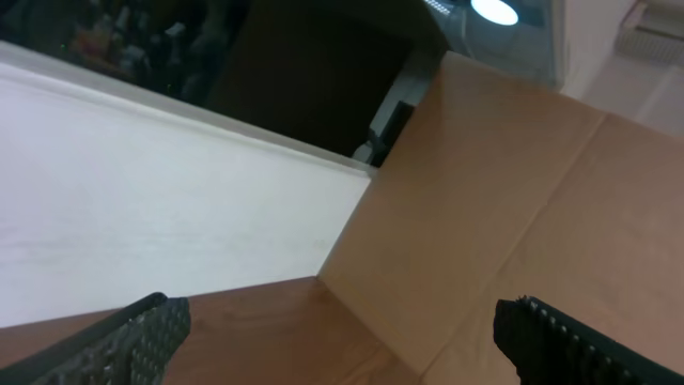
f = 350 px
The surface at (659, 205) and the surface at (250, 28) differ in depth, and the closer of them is the surface at (659, 205).
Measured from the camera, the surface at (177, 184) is 56.1 centimeters away.
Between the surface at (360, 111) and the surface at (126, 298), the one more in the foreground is the surface at (126, 298).
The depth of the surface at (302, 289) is 100.1 centimeters.
